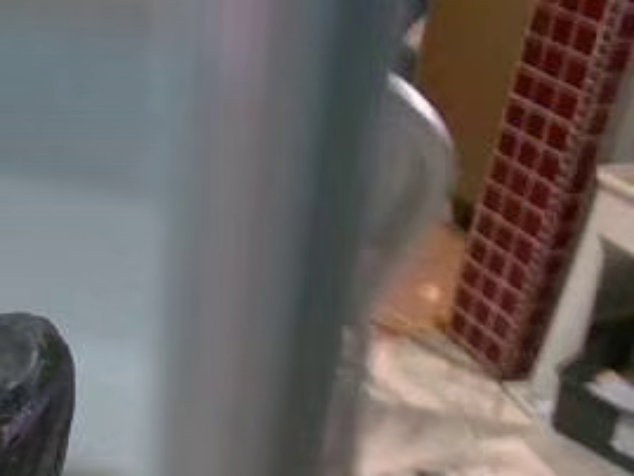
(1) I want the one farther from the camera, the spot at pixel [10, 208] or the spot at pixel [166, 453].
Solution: the spot at pixel [10, 208]
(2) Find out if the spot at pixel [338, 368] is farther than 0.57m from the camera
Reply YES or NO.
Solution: NO
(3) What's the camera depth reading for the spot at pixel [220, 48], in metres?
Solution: 0.270m
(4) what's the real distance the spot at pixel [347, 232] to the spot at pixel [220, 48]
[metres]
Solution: 0.103m
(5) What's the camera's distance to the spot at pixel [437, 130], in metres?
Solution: 0.367m
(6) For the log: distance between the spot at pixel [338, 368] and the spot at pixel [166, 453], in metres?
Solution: 0.080m
